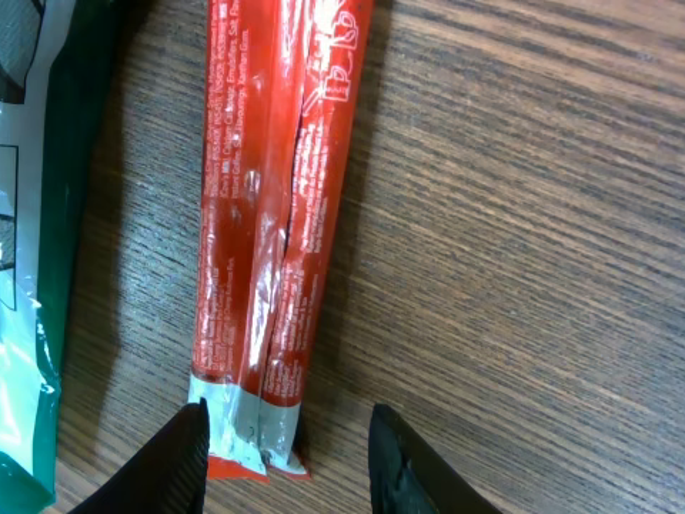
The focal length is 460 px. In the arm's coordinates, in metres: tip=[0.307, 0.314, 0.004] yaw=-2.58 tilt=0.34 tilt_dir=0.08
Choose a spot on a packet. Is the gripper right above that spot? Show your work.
Packet: at (284, 69)
Where the gripper would land: (288, 423)
Gap right in the image ≈ -0.002 m
Gap up in the image ≈ 0.068 m
Image right, in the arm's axes = (cos(yaw), sin(yaw)) = (cos(-2.58), sin(-2.58)) = (-0.846, -0.533)
Image up, in the arm's axes = (-sin(yaw), cos(yaw)) = (0.533, -0.846)
Move = gap right × image right + gap up × image up = -0.002 × (-0.846, -0.533) + 0.068 × (0.533, -0.846) = (0.038, -0.056) m
New position = tip + move = (0.307, 0.314) + (0.038, -0.056) = (0.345, 0.258) m
Distance to move = √(0.038² + (-0.056)²) = 0.068 m
Lined up (within 0.02 m)? 0.068 ≥ 0.02, so no
